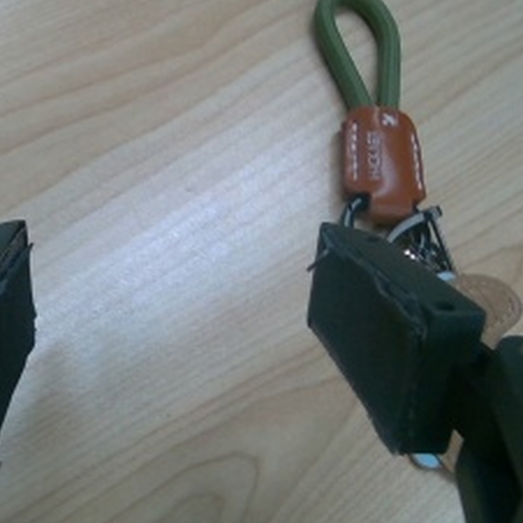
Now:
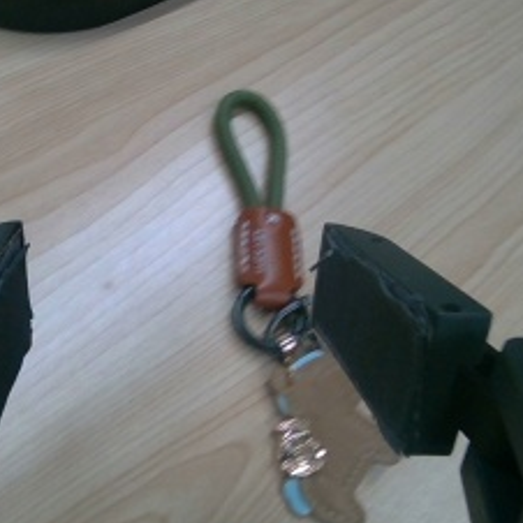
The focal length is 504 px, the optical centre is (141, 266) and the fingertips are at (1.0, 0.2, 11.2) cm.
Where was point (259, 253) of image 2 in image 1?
[373, 158]
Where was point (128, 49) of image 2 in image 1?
out of view
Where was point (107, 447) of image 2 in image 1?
[188, 369]
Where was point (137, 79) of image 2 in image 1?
out of view
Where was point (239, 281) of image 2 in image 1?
[347, 190]
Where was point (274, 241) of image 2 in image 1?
[390, 147]
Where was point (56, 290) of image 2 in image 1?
[127, 191]
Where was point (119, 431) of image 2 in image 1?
[202, 352]
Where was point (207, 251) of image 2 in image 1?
[309, 155]
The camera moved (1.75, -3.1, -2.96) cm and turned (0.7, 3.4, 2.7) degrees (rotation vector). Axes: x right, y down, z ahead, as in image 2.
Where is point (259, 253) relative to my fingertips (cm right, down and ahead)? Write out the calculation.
Match in image 1: (373, 158)
Lens distortion: small
Without the rotation = (373, 158) rotated by (-0.7, -3.4, -2.7) degrees = (332, 157)
Shift in y = 157 - 253 = -96 px
Pixels from centre = 157 - 266 = -109 px
Depth = (focal length × move down - pixels from centre × move ahead) / shift = (504 × (-3.1) - (-109) × (-2.96)) / (-96) = (-1562.4 - 322.64) / (-96) = -1885.04 / (-96) = 19.6 cm
Right of the camera = (x - centre x) × depth / focal length = (259 - 141) × 19.6 / 504 = 4.6 cm
Down from the camera = (y - centre y) × depth / focal length = (253 - 266) × 19.6 / 504 = -0.5 cm
From the fingertips = (right, down, depth) - fingertips = (4.6, -0.5, 19.6) - (1.0, 0.2, 11.2) = (3.6, -0.7, 8.4) cm
Between the fingers? no
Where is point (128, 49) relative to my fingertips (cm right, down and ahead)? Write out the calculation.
Match in image 1: out of view, so can't triangulate
Depth ≈ 24.1 cm
Right of the camera = (x - centre x) × depth / focal length = (128 - 141) × 24.1 / 504 = -0.6 cm
Down from the camera = (y - centre y) × depth / focal length = (49 - 266) × 24.1 / 504 = -10.4 cm
From the fingertips = (right, down, depth) - fingertips = (-0.6, -10.4, 24.1) - (1.0, 0.2, 11.2) = (-1.6, -10.6, 12.9) cm
Between the fingers? no
